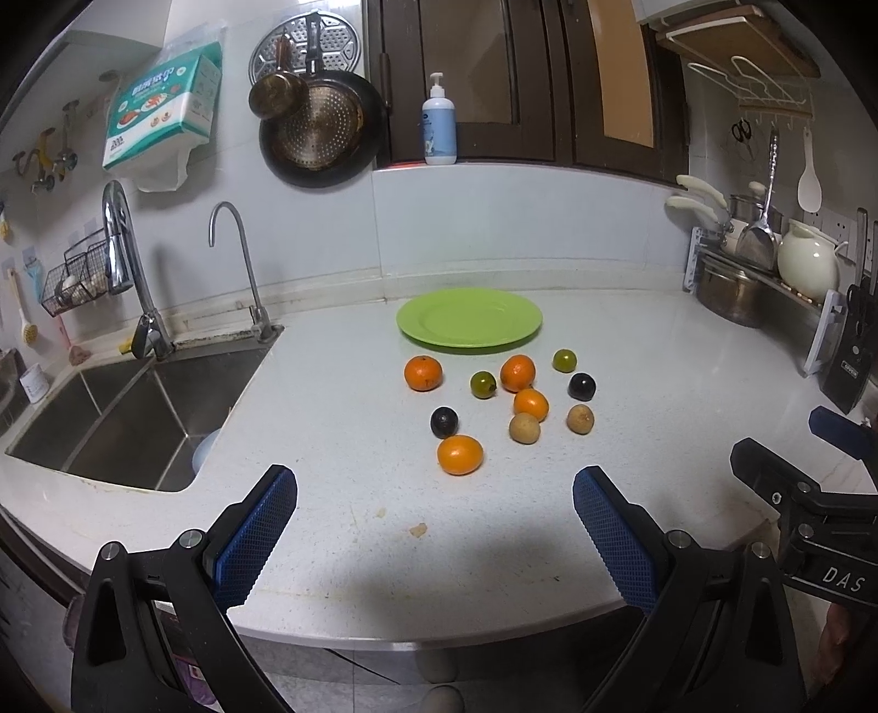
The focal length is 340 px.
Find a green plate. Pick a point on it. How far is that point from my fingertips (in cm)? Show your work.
Where the fingertips would meet: pixel (434, 459), depth ~ 13.1 cm
Green plate: pixel (465, 318), depth ~ 52.4 cm
Ahead = object depth - fingertip depth = 52.4 - 13.1 = 39.3 cm
Right of the fingertips ~ 4.7 cm
Down from the fingertips ~ -11.9 cm
Total distance = sqrt(ahead**2 + right**2 + down**2) = sqrt(39.3**2 + 4.7**2 + (-11.9)**2) = 41.3 cm
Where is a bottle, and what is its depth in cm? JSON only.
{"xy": [437, 119], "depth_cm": 47.2}
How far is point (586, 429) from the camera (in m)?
0.293
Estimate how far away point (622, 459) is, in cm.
26.6
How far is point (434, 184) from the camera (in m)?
0.534
